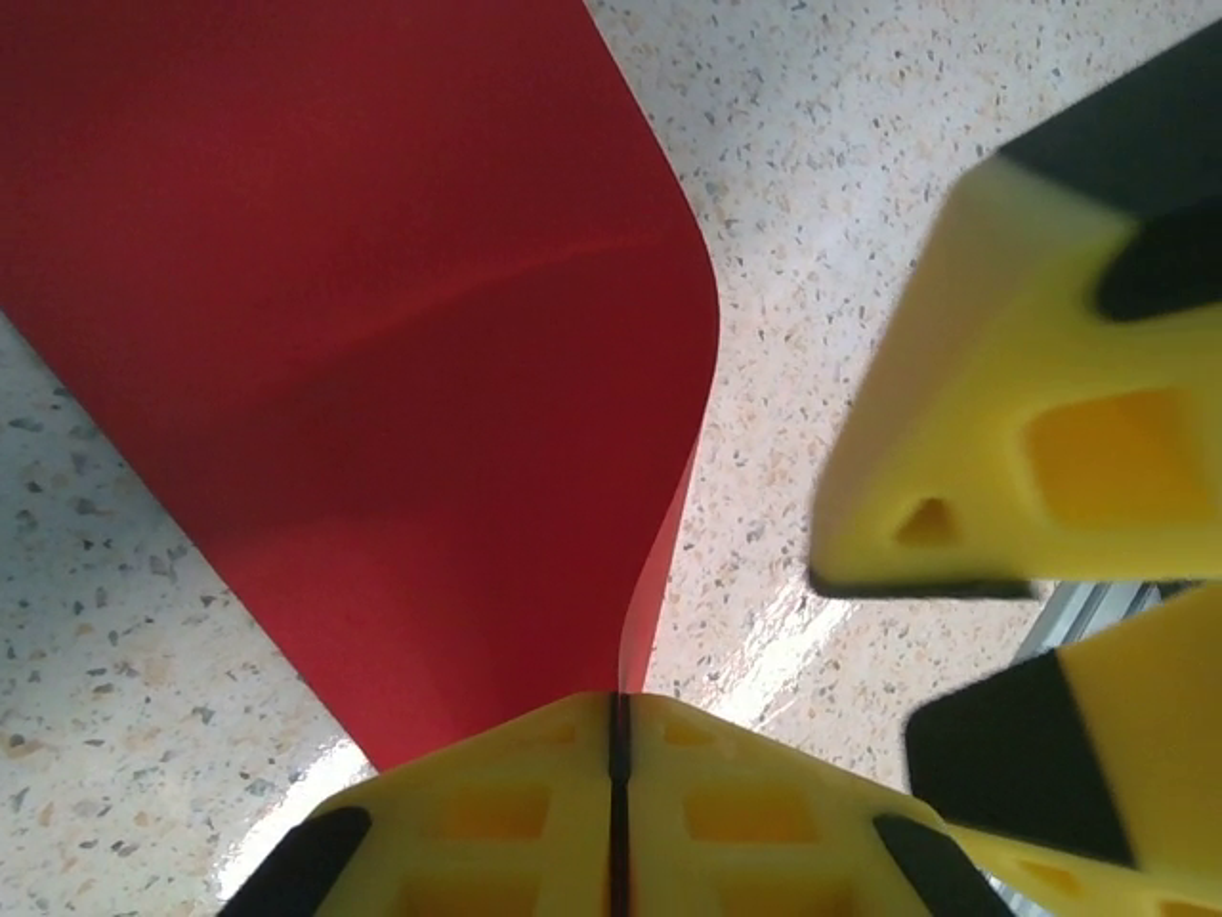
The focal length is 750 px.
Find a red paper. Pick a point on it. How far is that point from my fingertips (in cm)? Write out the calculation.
Where the fingertips would meet: at (621, 730), depth: about 9.3 cm
Red paper: at (363, 266), depth: about 12.8 cm
Forward = object depth - fingertip depth = 12.8 - 9.3 = 3.5 cm
Right of the fingertips: about -4.4 cm
Down from the fingertips: about -6.7 cm
Total distance = sqrt(forward^2 + right^2 + down^2) = sqrt(3.5^2 + (-4.4)^2 + (-6.7)^2) = 8.7 cm
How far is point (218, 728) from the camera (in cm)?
13.0
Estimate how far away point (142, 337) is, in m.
0.12
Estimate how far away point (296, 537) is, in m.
0.13
